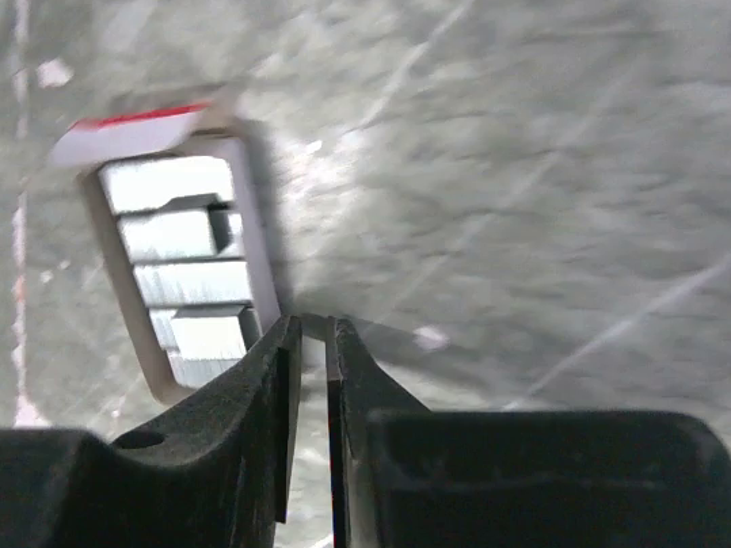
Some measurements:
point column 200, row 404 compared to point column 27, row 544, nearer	point column 27, row 544
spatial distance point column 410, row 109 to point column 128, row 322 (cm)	10
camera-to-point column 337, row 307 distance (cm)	15
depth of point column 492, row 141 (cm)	12
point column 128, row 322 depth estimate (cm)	17
